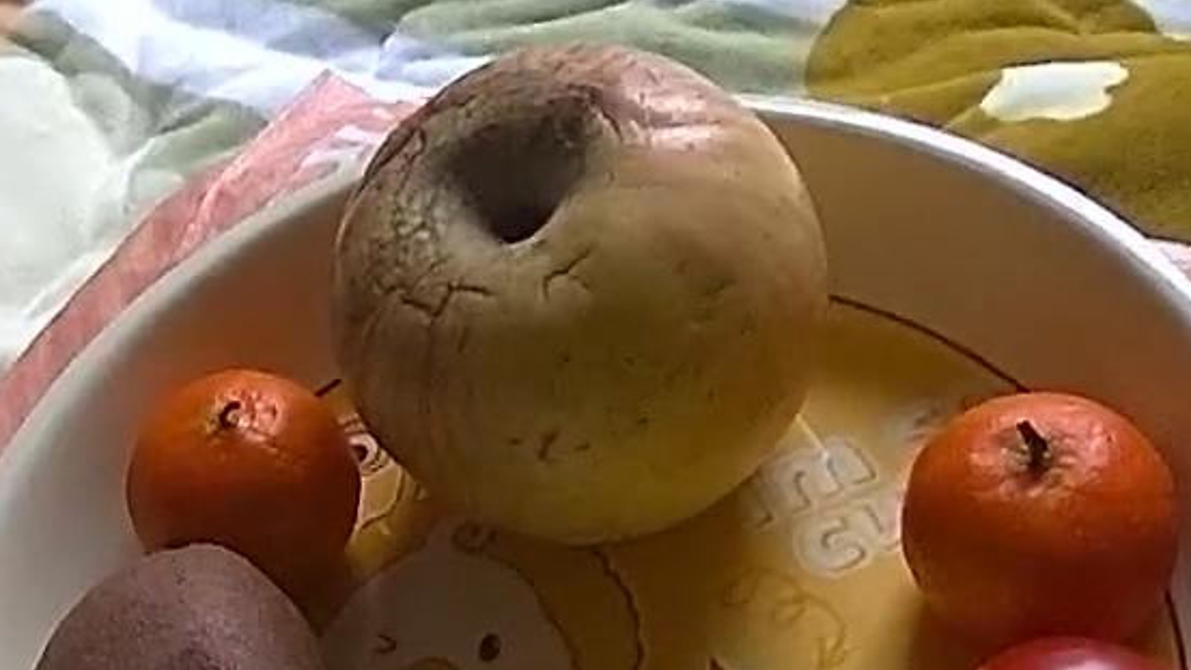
the big yellowish apple at (578, 259)-the cream plate at (769, 619) closer to camera: The big yellowish apple
width of the big yellowish apple at (578, 259): 6.9 centimeters
